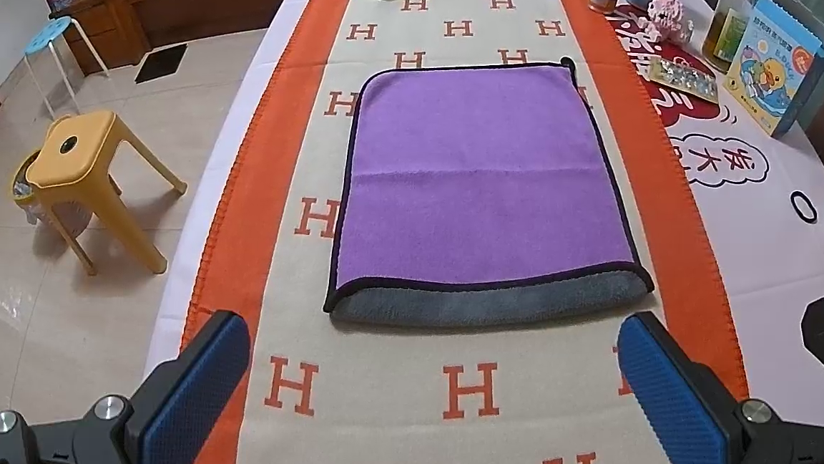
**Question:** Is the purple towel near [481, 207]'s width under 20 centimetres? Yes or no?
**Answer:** no

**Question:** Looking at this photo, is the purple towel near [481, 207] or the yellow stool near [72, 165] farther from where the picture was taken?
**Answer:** My answer is the yellow stool.

